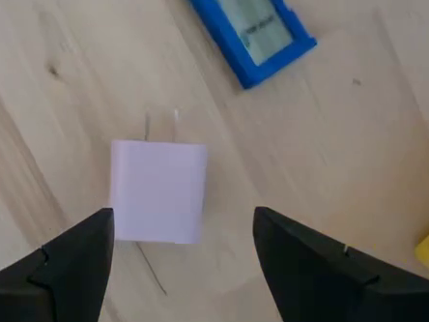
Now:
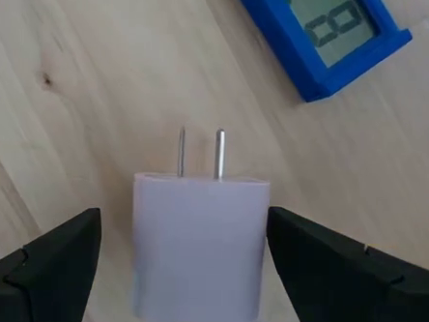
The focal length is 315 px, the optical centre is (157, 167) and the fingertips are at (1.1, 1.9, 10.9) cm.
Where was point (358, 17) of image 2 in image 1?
[280, 27]
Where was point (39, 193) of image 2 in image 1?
[47, 159]
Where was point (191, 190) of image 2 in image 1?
[152, 150]
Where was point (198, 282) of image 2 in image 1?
[154, 214]
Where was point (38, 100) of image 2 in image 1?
[47, 87]
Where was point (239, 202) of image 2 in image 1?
[182, 158]
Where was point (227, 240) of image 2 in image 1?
[174, 184]
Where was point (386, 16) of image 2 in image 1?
[300, 27]
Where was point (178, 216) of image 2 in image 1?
[140, 168]
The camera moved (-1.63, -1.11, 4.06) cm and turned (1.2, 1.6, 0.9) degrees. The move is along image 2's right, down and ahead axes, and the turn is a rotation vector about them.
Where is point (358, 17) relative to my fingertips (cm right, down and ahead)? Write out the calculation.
Match in image 1: (280, 27)
Lens distortion: small
With the camera's turn undone = (280, 27) rotated by (-1.2, -1.6, -0.9) degrees = (267, 34)
Shift in x = 267 - 358 = -91 px
Pixels from centre = 267 - 157 = 110 px
Depth = (focal length · move right - pixels from centre · move ahead) / shift = (315 · (-1.63) - 110 · 4.06) / (-91) = (-513.45 - 446.6) / (-91) = -960.05 / (-91) = 10.5 cm
Right of the camera = (x - centre x) · depth / focal length = (358 - 157) · 10.5 / 315 = 6.7 cm
Down from the camera = (y - centre y) · depth / focal length = (17 - 167) · 10.5 / 315 = -5.0 cm
Offset = (right, down, depth) - fingertips = (6.7, -5.0, 10.5) - (1.1, 1.9, 10.9) = (5.6, -6.9, -0.4) cm
Would closing now pinch that exact spot? no
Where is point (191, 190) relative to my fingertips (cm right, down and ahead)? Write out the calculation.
Match in image 1: (152, 150)
Lens distortion: small
With the camera's turn undone = (152, 150) rotated by (-1.2, -1.6, -0.9) degrees = (143, 157)
Shift in x = 143 - 191 = -48 px
Pixels from centre = 143 - 157 = -14 px
Depth = (focal length · move right - pixels from centre · move ahead) / shift = (315 · (-1.63) - (-14) · 4.06) / (-48) = (-513.45 - (-56.84)) / (-48) = -456.61 / (-48) = 9.5 cm
Right of the camera = (x - centre x) · depth / focal length = (191 - 157) · 9.5 / 315 = 1.0 cm
Down from the camera = (y - centre y) · depth / focal length = (190 - 167) · 9.5 / 315 = 0.7 cm
Offset = (right, down, depth) - fingertips = (1.0, 0.7, 9.5) - (1.1, 1.9, 10.9) = (-0.1, -1.2, -1.4) cm
Would closing now pinch that exact spot? maybe
